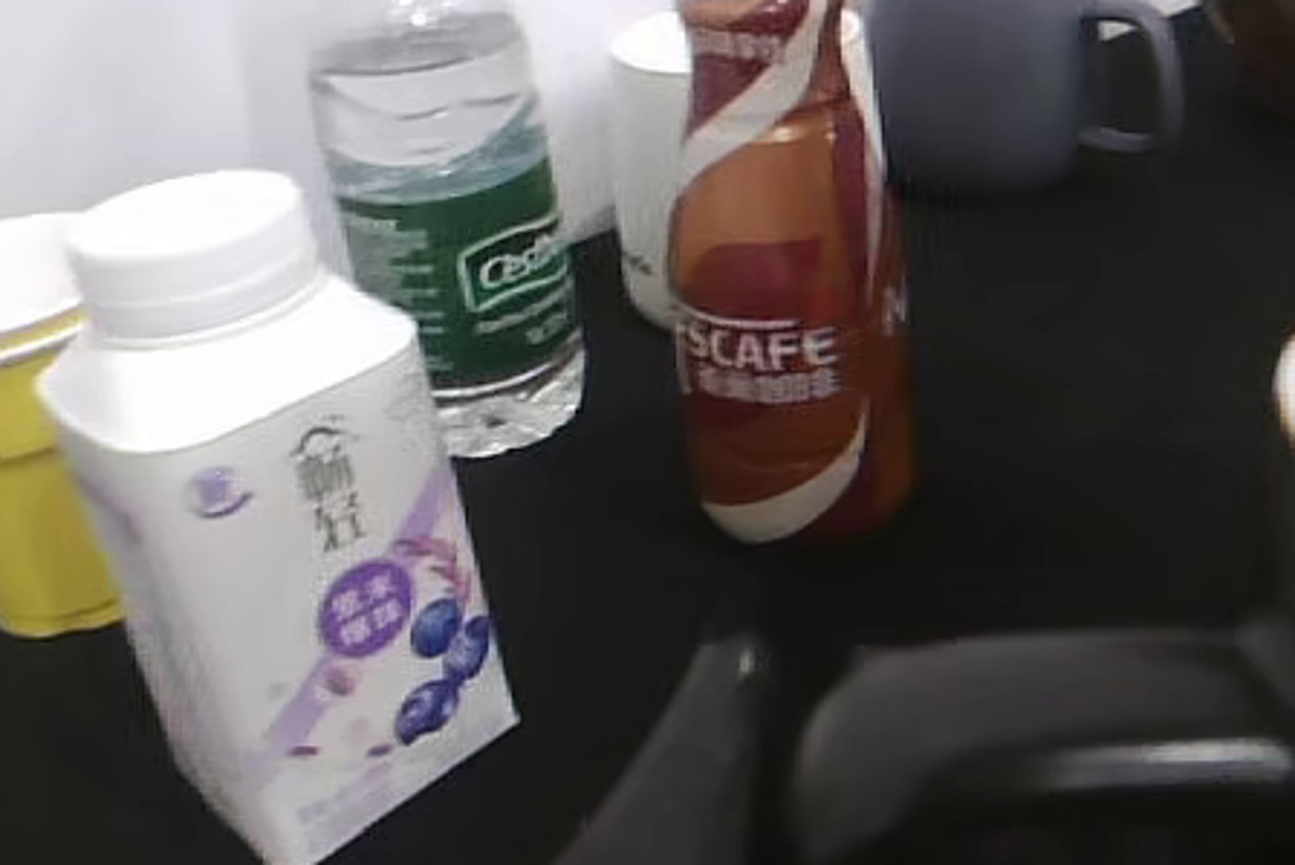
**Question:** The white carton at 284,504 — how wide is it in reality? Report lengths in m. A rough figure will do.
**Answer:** 0.06 meters

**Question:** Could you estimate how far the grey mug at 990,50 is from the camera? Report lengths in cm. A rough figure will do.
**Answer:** 51 centimeters

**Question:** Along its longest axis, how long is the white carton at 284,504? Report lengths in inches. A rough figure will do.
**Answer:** 5 inches

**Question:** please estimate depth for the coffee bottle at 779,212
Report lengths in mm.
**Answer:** 306 millimeters

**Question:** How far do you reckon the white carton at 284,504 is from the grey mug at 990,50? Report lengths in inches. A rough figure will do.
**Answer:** 13 inches

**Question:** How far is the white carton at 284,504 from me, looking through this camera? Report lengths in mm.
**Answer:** 241 millimeters

